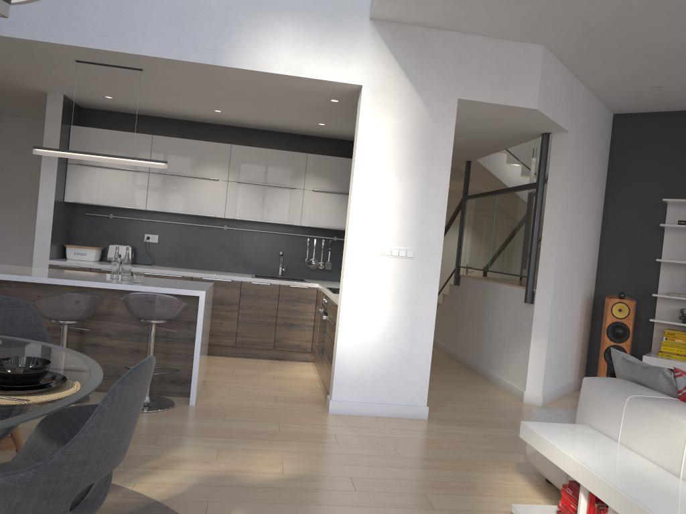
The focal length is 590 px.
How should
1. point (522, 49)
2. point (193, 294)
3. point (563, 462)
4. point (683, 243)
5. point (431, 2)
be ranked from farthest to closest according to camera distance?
1. point (683, 243)
2. point (522, 49)
3. point (193, 294)
4. point (431, 2)
5. point (563, 462)

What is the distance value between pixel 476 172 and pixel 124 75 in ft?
19.0

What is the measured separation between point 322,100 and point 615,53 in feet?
7.80

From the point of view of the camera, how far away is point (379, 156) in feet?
14.8

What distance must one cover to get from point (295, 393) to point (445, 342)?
132 inches

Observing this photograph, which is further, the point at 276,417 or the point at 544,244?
the point at 544,244

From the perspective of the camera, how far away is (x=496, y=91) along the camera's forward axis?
15.2ft

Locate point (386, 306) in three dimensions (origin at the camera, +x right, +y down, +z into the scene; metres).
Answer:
(0.34, 0.38, 4.56)

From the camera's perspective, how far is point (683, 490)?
2226mm

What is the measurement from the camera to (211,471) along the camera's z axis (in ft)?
10.5

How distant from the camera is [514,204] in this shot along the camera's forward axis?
6.05 meters

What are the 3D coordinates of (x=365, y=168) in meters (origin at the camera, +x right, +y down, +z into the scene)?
(0.17, -0.67, 4.50)

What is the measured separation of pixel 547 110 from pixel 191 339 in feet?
11.1

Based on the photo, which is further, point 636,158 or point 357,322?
point 636,158

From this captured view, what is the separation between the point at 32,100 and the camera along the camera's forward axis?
637cm

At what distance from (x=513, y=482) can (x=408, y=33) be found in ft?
10.6

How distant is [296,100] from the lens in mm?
5179

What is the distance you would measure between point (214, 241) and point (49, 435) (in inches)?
188

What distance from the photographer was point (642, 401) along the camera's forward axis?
268 cm

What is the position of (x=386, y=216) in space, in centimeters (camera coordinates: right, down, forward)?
(33, -31, 454)

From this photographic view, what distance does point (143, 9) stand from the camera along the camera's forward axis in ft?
13.9

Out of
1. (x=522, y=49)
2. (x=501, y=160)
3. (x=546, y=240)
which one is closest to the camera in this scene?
(x=522, y=49)

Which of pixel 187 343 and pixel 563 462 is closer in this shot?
pixel 563 462
